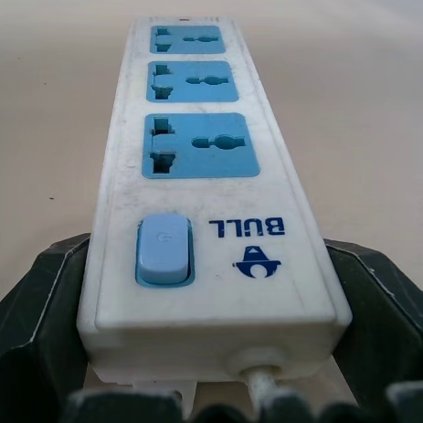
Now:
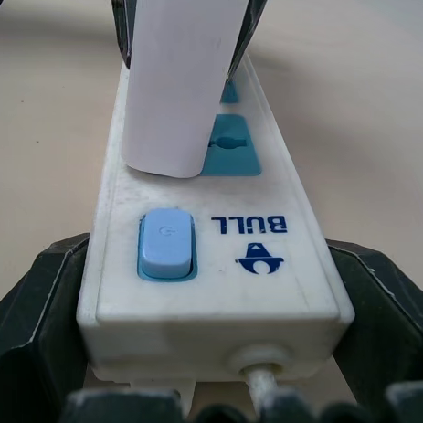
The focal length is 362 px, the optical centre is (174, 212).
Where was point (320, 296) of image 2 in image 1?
moved
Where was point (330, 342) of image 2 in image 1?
on the gripper
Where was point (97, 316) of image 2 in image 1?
moved
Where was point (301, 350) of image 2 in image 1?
on the gripper
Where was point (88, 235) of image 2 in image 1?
on the gripper
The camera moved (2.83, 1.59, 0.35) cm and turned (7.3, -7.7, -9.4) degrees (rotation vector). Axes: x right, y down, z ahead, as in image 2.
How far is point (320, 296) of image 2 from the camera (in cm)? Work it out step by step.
In image 1: it moved, so can't triangulate
Depth: about 7.0 cm
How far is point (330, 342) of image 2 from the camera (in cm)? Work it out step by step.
In image 1: it moves with the camera, so can't triangulate
Depth: about 7.2 cm
